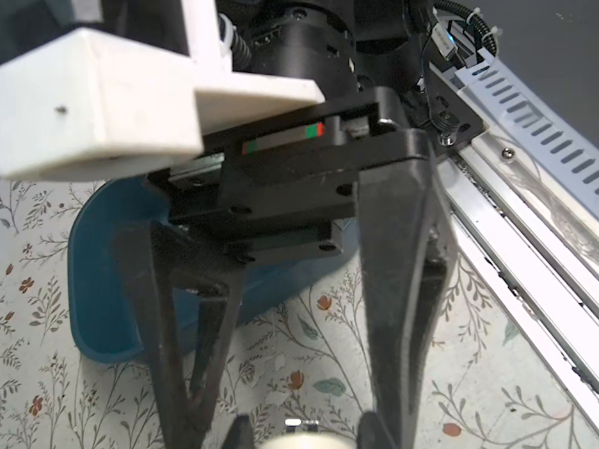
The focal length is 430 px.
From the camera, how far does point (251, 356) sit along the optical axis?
1.132 ft

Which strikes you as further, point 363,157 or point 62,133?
point 363,157

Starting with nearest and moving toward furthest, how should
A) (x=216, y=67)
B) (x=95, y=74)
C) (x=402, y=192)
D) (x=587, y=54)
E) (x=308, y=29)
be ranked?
(x=95, y=74), (x=216, y=67), (x=402, y=192), (x=308, y=29), (x=587, y=54)

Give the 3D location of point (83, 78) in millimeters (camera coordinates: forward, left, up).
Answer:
(70, 35, 23)

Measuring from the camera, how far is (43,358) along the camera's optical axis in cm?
41.1

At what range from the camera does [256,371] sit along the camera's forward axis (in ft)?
1.11

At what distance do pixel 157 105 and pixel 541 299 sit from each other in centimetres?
29.7

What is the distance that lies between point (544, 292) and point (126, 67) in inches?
12.06

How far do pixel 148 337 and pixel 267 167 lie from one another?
0.07 meters

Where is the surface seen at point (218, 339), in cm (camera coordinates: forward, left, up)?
(18.2, 3.3, -4.4)

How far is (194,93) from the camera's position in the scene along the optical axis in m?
0.09

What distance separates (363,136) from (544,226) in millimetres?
243

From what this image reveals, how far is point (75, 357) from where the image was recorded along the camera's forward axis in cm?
40.1

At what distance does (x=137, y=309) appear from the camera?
15.5 centimetres

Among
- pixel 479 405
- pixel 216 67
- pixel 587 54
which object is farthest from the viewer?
pixel 587 54

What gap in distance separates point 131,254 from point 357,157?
0.288ft

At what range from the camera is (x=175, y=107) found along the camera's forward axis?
8.5 cm

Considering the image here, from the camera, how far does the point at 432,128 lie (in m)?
0.37

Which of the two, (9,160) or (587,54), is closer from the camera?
(9,160)

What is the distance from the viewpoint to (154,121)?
0.08 meters

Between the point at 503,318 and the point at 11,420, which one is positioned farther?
the point at 11,420

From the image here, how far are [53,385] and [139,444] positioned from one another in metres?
0.11

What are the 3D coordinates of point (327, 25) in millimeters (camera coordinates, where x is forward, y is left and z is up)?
(175, -12, 78)
